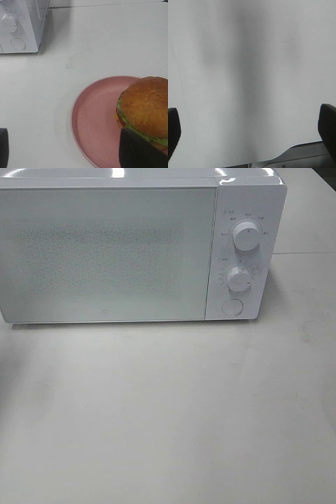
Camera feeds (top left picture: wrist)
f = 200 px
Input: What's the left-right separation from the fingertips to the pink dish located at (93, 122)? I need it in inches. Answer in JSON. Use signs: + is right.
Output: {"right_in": 2.3}
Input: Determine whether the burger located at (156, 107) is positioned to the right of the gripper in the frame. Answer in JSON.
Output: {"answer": true}
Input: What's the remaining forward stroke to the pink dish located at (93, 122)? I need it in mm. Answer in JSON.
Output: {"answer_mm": 236}
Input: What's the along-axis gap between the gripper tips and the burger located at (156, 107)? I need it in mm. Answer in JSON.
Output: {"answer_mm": 161}
